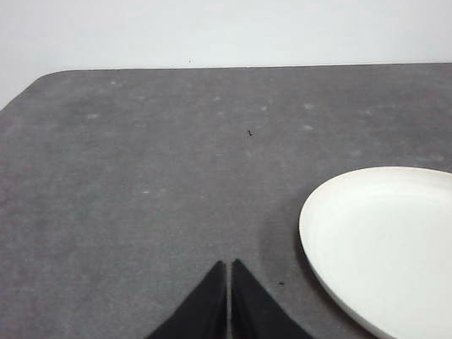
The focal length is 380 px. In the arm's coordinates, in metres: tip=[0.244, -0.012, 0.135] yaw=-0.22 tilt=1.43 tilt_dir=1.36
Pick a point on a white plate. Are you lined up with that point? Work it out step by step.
White plate: at (396, 237)
Where the gripper would land if lowered vertically: below the picture
Offset right in the picture ≈ 0.131 m
Offset up in the picture ≈ 0.155 m
Picture right, in the arm's axes = (cos(yaw), sin(yaw)) = (cos(-0.22), sin(-0.22)) = (0.976, -0.218)
Picture up, in the arm's axes = (-sin(yaw), cos(yaw)) = (0.218, 0.976)
Move = offset right × picture right + offset up × picture up = 0.131 × (0.976, -0.218) + 0.155 × (0.218, 0.976) = (0.162, 0.123) m
Goal = tip + move = (0.244, -0.012) + (0.162, 0.123) = (0.406, 0.111) m
Distance to move = √(0.162² + 0.123²) = 0.203 m
Lined up (within 0.02 m)? 0.203 ≥ 0.02, so no
